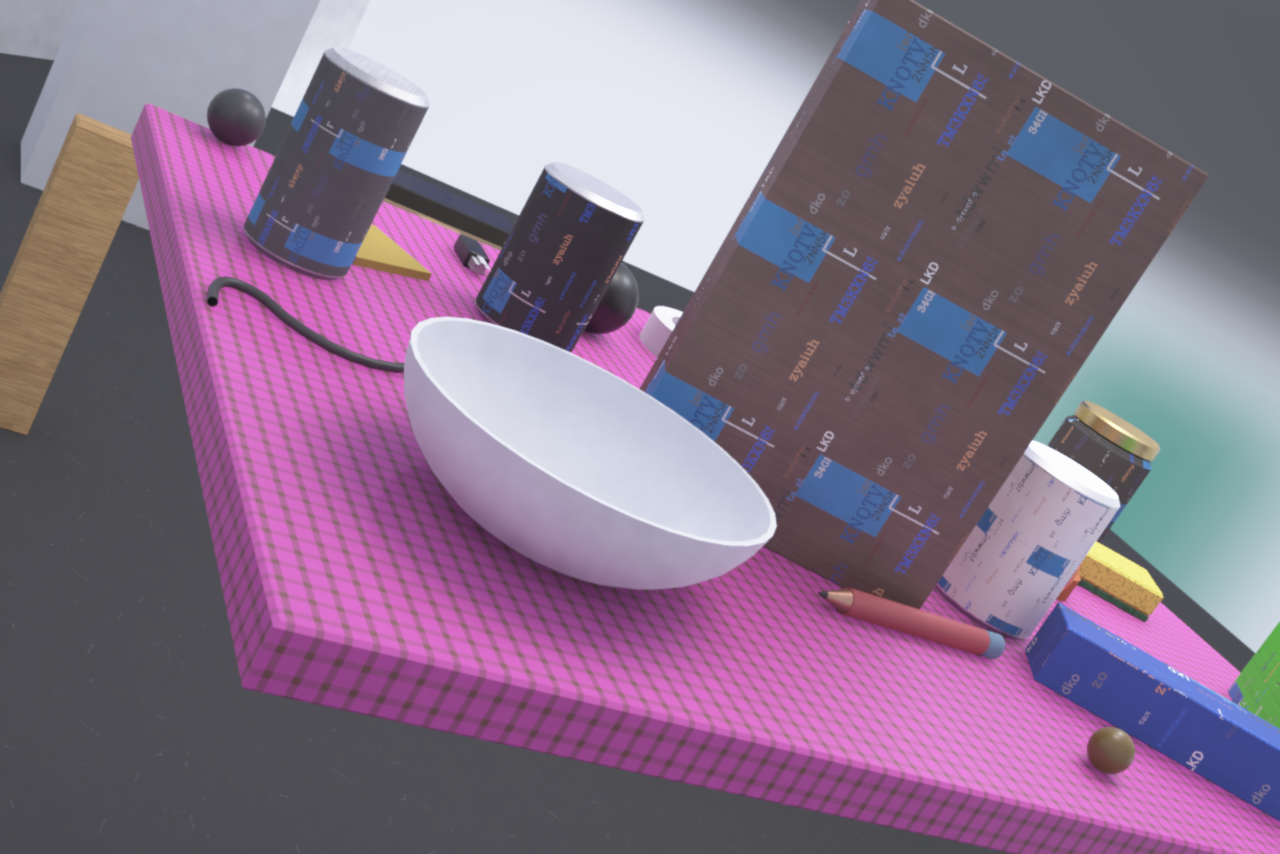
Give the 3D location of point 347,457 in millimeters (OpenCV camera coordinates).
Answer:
(-131, 14, 646)

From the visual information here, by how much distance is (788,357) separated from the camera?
79.6 centimetres

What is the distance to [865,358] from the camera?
0.80 metres

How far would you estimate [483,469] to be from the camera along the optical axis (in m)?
0.59

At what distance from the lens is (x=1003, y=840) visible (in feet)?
2.29

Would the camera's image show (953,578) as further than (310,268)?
Yes

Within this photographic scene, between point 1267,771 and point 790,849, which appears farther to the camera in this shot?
point 790,849

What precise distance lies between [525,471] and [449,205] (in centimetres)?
312.1

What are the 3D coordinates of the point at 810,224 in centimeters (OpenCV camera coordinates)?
(9.1, -10.8, 77.3)

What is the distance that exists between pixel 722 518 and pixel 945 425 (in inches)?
6.47

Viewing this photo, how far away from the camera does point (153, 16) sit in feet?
10.58

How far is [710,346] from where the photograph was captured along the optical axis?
794 millimetres

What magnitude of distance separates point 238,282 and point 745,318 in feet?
0.89

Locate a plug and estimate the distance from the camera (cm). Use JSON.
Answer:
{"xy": [472, 255], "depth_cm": 104.6}

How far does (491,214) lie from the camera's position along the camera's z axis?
3.78 m

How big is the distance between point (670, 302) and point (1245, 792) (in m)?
5.04

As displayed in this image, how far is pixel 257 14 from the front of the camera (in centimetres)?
330.1
